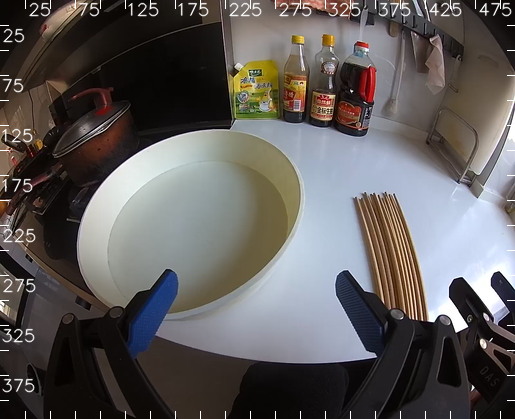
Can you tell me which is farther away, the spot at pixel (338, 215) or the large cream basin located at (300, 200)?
It's the spot at pixel (338, 215).
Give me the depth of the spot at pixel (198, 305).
It's about 17.7 cm away.
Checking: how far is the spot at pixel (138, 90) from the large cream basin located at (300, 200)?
The distance is about 57.4 cm.
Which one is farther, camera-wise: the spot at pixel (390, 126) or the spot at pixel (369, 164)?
The spot at pixel (390, 126), by depth.
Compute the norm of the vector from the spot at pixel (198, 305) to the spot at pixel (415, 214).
Estimated: 36.7 cm.
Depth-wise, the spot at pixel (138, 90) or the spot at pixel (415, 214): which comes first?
The spot at pixel (415, 214), I think.
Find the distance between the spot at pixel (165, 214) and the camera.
It's 25.7 cm away.
